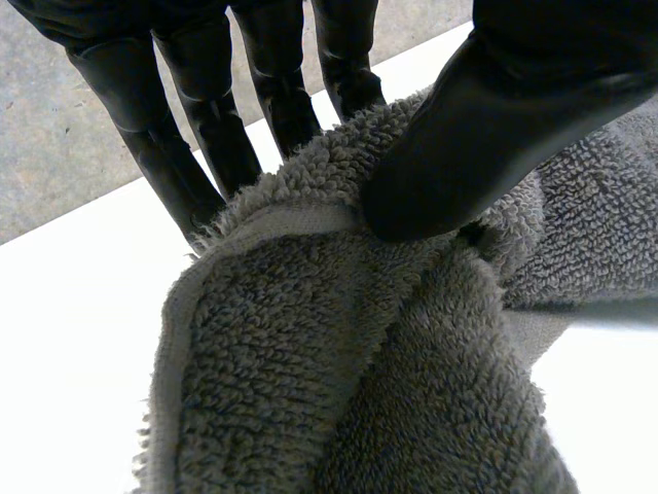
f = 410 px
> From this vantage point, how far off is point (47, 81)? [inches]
20.8
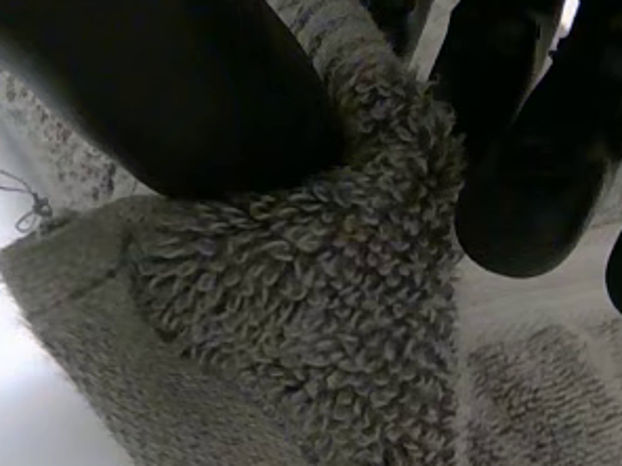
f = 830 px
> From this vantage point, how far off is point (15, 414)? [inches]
6.7
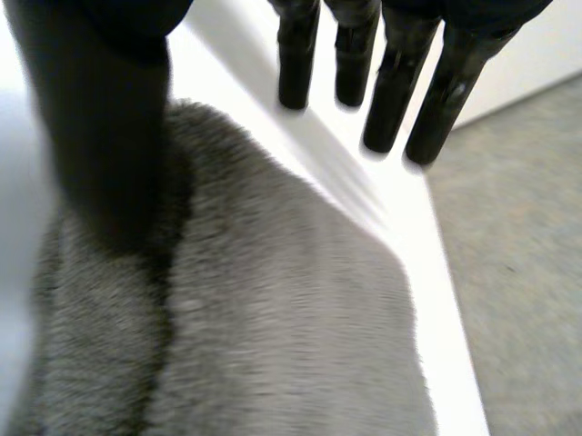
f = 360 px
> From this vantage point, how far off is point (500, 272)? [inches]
24.5
